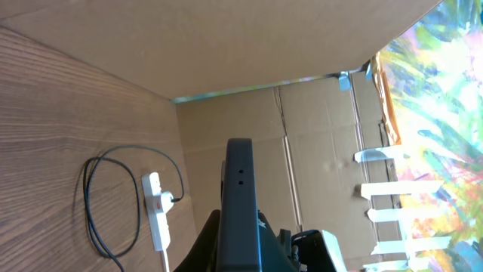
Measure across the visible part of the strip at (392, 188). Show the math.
True size ≈ 31.9 cm
Edges: (360, 192), (441, 184)
Apparent size = √((441 - 360)² + (192 - 184)²) = 81 px
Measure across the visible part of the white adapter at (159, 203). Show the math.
True size ≈ 20.4 cm
Edges: (154, 172), (167, 246)
Apparent size = √((167 - 154)² + (246 - 172)²) = 75 px
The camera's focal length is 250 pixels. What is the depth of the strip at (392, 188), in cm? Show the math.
Depth = focal length · true size / apparent size = 250 · 31.9 / 81 = 98.5 cm
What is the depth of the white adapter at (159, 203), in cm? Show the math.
Depth = focal length · true size / apparent size = 250 · 20.4 / 75 = 68.0 cm
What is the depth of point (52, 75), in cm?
40.1
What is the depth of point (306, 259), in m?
0.276
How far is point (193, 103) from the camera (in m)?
1.040
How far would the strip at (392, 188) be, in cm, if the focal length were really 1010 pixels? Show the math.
Depth = focal length · true size / apparent size = 1010 · 31.9 / 81 = 397.8 cm
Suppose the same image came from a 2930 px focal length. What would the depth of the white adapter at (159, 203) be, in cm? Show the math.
Depth = focal length · true size / apparent size = 2930 · 20.4 / 75 = 797.0 cm
